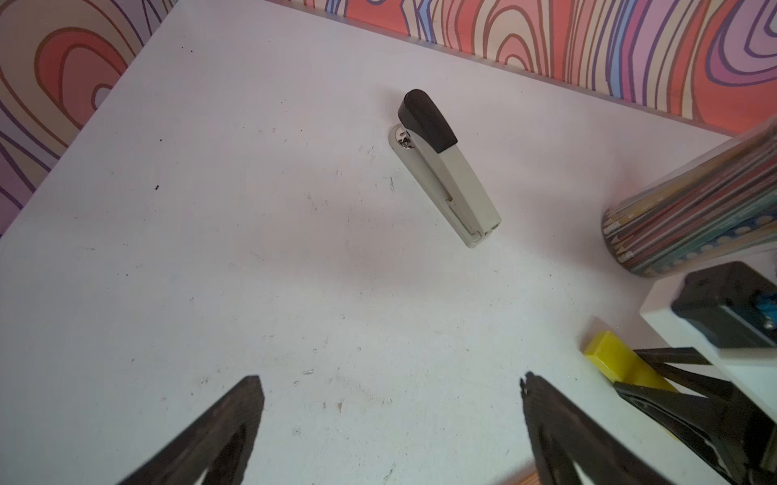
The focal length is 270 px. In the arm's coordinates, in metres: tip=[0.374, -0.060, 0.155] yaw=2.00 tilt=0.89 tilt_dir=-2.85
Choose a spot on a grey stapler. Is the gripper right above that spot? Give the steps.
Grey stapler: pixel (422, 138)
Spot straight below the gripper: (362, 375)
Error right in the picture ~ 0.045 m
Error up in the picture ~ 0.189 m
Picture right, in the arm's axes = (cos(yaw), sin(yaw)) = (cos(2.00), sin(2.00)) = (-0.416, 0.909)
Picture up, in the arm's axes = (-sin(yaw), cos(yaw)) = (-0.909, -0.416)
Move = error right * picture right + error up * picture up = 0.045 * (-0.416, 0.909) + 0.189 * (-0.909, -0.416) = (-0.191, -0.038) m
Goal = tip + move = (0.374, -0.060) + (-0.191, -0.038) = (0.183, -0.098) m
Distance to move = sqrt((-0.191)**2 + (-0.038)**2) = 0.195 m
Lined up (within 0.02 m)? 0.195 >= 0.02, so no
